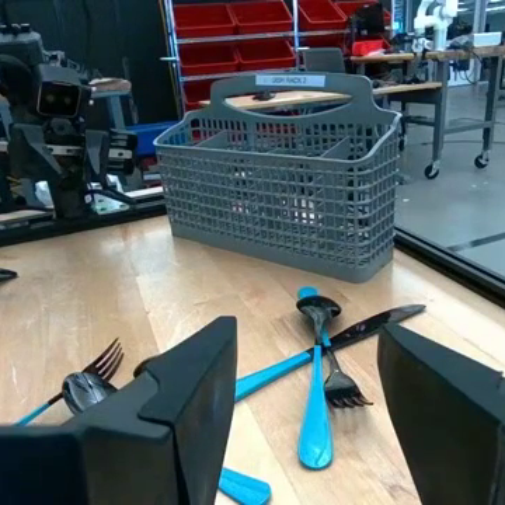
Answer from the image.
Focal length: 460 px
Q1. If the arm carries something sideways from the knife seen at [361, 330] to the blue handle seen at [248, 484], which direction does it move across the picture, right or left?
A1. left

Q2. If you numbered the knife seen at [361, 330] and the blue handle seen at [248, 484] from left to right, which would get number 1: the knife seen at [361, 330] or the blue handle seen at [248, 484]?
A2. the blue handle

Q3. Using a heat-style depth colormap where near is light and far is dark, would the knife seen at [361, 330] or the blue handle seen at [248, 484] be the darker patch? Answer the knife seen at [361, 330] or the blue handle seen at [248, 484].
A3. the knife

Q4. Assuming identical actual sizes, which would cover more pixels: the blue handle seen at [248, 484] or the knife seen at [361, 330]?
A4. the blue handle

